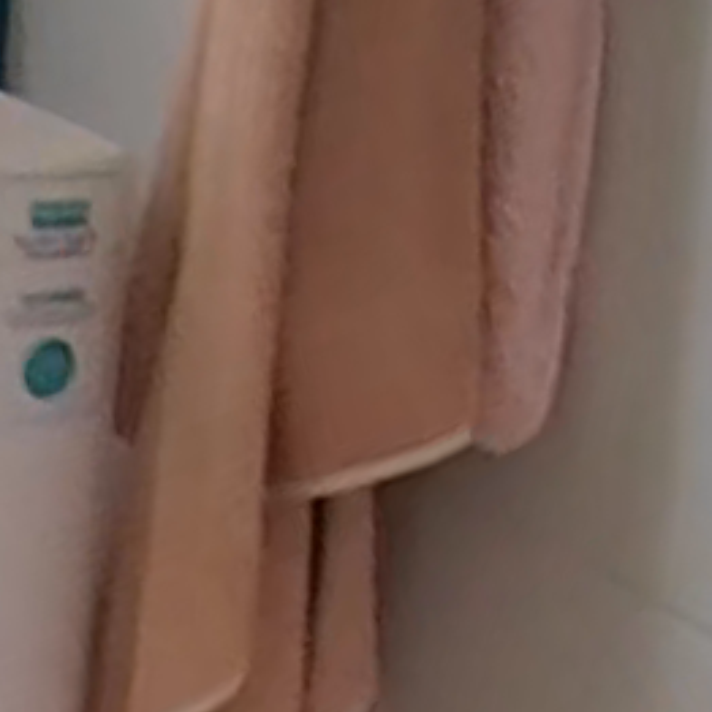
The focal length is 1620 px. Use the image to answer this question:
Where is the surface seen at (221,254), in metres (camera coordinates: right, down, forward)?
(-0.056, -0.042, 0.672)

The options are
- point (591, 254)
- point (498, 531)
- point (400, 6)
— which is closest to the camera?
point (400, 6)

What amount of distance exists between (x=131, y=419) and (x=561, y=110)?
0.836 feet

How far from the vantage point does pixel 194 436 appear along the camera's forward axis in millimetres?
691

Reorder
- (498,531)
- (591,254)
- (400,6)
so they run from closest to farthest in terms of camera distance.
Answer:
(400,6)
(591,254)
(498,531)

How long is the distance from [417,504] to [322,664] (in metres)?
0.10

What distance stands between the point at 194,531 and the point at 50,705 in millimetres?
135

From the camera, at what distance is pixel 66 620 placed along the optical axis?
0.75 m

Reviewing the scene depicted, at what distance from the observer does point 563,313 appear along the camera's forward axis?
2.345ft

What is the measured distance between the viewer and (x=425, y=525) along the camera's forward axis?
844mm

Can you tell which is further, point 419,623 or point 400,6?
point 419,623

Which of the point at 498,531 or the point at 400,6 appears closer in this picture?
the point at 400,6

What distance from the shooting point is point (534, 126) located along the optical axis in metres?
0.68

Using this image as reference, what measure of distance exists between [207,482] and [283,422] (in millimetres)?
43

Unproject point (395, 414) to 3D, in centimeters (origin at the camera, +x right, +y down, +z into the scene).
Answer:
(1.6, 2.4, 66.6)

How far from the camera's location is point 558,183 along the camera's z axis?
0.70 meters

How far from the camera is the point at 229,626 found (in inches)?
27.46

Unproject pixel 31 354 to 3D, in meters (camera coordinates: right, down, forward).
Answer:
(-0.139, 0.000, 0.688)

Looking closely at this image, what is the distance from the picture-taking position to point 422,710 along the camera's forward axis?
2.885 feet

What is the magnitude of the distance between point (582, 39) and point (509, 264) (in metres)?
0.10

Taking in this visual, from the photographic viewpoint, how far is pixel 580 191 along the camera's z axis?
705 millimetres

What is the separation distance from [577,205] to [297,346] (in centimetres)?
14.0
